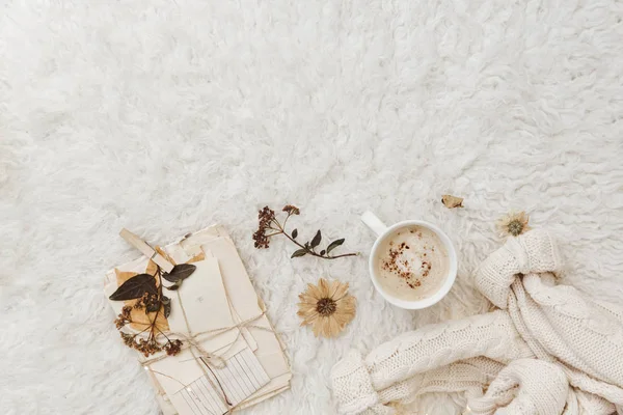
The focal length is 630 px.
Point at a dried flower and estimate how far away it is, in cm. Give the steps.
Pixel: (147, 307)
Edge pixels: (142, 353), (157, 247)
Apparent span = sqrt((157 - 142)^2 + (353 - 247)^2) = 107 px
Physical span: about 11.1 cm
Depth = focal length * physical span / apparent span = 630 * 11.1 / 107 = 65.4 cm
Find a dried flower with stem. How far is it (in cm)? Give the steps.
Pixel: (279, 228)
Edge pixels: (259, 221), (355, 255)
Apparent span = sqrt((355 - 259)^2 + (255 - 221)^2) = 102 px
Physical span: about 10.8 cm
Depth = focal length * physical span / apparent span = 630 * 10.8 / 102 = 66.7 cm
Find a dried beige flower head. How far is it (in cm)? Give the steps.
Pixel: (326, 307)
Edge pixels: (301, 317), (353, 297)
Apparent span = sqrt((353 - 301)^2 + (317 - 297)^2) = 56 px
Physical span: about 5.9 cm
Depth = focal length * physical span / apparent span = 630 * 5.9 / 56 = 66.4 cm
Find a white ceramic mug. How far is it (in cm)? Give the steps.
Pixel: (375, 256)
Edge pixels: (362, 215), (443, 296)
Apparent span = sqrt((443 - 362)^2 + (296 - 215)^2) = 115 px
Physical span: about 11.5 cm
Depth = focal length * physical span / apparent span = 630 * 11.5 / 115 = 63.0 cm
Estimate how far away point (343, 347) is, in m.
0.681
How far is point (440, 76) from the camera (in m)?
0.673
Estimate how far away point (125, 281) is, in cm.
65.5
